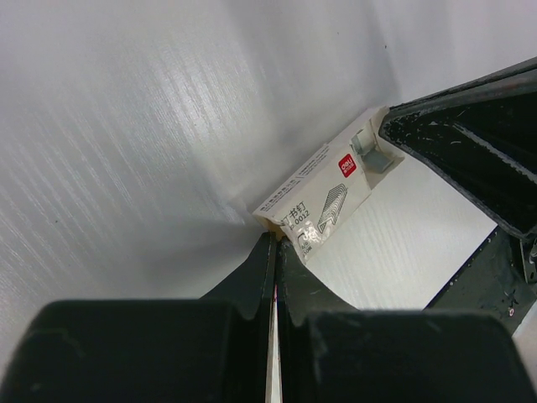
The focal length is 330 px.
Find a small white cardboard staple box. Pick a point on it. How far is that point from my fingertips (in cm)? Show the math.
Where the fingertips would meet: pixel (274, 244), depth ≈ 14.9 cm
Small white cardboard staple box: pixel (314, 197), depth ≈ 13.9 cm
Ahead = object depth - fingertip depth = 13.9 - 14.9 = -1.0 cm
Right of the fingertips ≈ 1.7 cm
Down from the fingertips ≈ -2.1 cm
Total distance = √(ahead² + right² + down²) = √((-1.0)² + 1.7² + (-2.1)²) = 2.9 cm
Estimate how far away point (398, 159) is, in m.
0.170
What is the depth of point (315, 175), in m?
0.139
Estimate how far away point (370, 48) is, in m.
0.166
